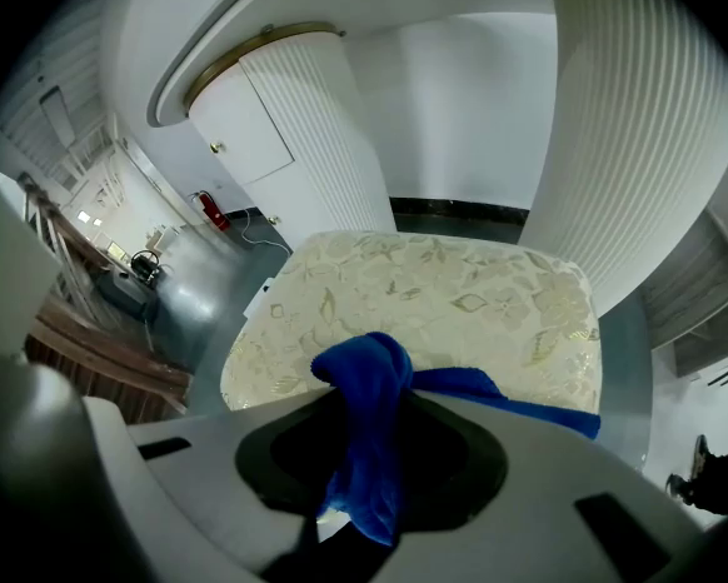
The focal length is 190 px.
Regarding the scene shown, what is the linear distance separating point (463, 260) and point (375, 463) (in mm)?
163

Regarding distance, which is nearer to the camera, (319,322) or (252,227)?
(319,322)

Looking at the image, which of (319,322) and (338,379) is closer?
(338,379)

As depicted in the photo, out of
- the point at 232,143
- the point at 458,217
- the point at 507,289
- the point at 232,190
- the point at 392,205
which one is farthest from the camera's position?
the point at 232,190

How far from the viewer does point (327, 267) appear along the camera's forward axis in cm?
19.6

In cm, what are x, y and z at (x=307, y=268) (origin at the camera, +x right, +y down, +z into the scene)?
(-6.3, -2.6, 20.5)

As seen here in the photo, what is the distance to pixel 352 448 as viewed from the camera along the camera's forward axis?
9.0 centimetres

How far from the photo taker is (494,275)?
136mm

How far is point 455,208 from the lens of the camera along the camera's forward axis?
2.389ft

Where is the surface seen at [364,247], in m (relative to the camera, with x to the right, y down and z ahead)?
(0.001, -0.046, 0.195)

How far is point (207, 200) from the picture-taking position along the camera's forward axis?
137.9 centimetres

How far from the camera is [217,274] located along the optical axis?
1.171 m

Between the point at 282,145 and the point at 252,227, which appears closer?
the point at 282,145

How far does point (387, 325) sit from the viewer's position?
14.3 centimetres

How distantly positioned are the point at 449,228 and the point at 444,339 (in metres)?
0.751

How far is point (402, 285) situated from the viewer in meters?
0.157

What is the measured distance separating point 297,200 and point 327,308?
36.2cm

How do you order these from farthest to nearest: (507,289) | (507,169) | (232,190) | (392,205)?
(232,190), (392,205), (507,169), (507,289)

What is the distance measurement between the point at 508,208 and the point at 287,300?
853mm

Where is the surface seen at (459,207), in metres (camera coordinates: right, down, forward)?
(0.405, -0.363, 0.714)

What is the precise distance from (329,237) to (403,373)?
7.00 inches

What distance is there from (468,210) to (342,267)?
30.21 inches

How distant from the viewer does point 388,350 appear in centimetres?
10.6
